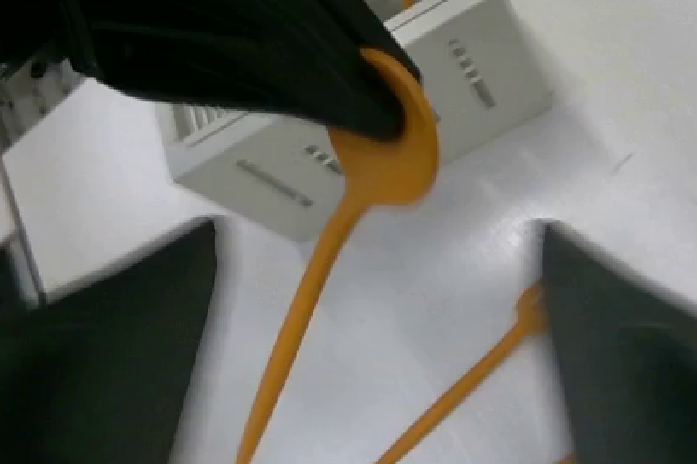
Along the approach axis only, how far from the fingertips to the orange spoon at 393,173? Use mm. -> That'd be 28 mm.
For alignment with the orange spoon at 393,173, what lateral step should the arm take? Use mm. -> I'd say 3 mm to the right.
